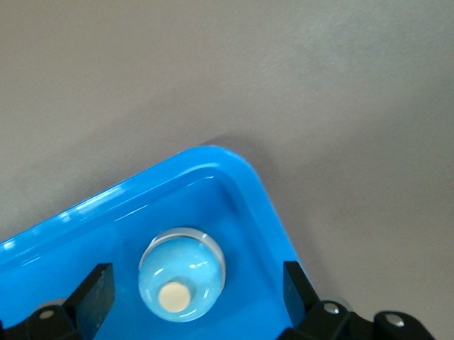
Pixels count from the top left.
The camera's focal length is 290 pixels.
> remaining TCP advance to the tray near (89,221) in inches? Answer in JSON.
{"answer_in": 1.3}
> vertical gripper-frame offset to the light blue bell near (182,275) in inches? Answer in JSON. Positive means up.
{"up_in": -0.7}
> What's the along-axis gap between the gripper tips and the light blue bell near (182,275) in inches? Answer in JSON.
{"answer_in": 1.0}
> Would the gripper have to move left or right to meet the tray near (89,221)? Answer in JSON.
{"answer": "left"}
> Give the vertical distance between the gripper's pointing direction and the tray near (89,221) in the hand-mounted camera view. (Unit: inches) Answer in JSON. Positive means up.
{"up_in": 0.6}
